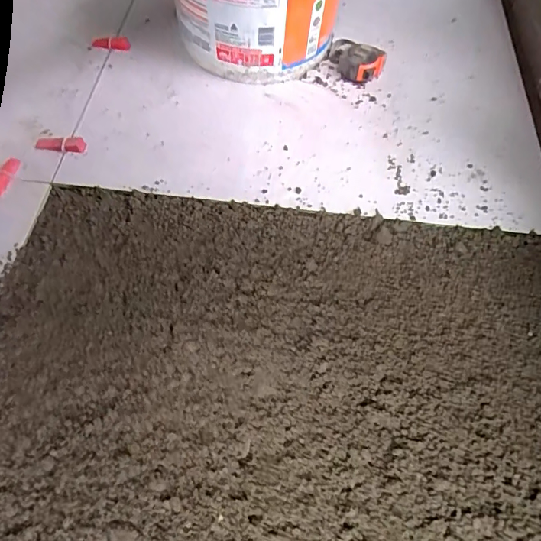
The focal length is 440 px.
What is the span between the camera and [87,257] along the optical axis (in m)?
0.57

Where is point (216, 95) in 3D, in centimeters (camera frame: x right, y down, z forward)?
(-9.1, -29.4, 73.8)

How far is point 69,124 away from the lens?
0.68 meters

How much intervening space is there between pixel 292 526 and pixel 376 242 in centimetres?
36.2

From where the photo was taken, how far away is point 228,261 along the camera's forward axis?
1.909 ft

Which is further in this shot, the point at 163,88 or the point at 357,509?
the point at 163,88

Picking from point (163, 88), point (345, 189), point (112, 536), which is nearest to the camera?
point (112, 536)

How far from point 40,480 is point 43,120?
52.0cm

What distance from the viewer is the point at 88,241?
58.9 cm

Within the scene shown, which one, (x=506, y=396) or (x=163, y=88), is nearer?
(x=506, y=396)

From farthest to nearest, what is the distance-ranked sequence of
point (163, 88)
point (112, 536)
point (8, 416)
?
point (163, 88)
point (8, 416)
point (112, 536)

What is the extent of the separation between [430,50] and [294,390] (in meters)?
0.70

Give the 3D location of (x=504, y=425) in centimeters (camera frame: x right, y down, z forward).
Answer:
(26.7, 17.7, 49.9)

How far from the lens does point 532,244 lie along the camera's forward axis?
24.51 inches

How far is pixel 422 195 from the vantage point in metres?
0.65

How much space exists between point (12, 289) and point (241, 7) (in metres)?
0.49

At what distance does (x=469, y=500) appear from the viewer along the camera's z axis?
463 mm

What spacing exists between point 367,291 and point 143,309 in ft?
0.94

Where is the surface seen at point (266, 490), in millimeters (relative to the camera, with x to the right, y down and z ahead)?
(-4, 231, 459)

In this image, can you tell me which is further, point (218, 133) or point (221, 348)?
point (218, 133)

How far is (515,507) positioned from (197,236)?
483mm

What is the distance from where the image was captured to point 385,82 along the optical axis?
765mm

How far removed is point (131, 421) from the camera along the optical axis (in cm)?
48.7
